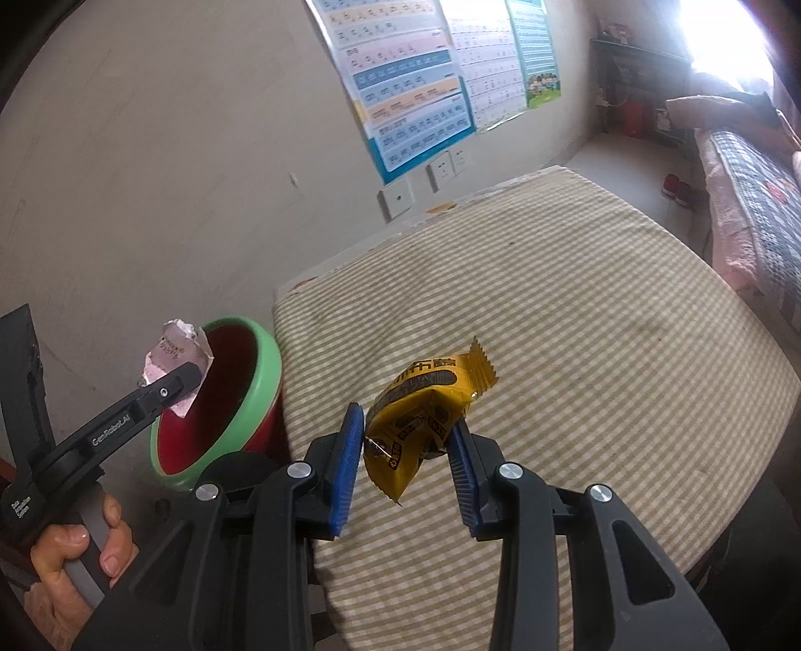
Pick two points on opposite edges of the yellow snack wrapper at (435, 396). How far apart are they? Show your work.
True size ≈ 6.5 cm
Endpoints: (367, 470), (481, 348)
Size in pixels = √((481 - 367)² + (470 - 348)²) = 167 px
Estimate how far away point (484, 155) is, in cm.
85.1
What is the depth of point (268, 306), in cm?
61.6
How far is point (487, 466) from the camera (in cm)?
7.9
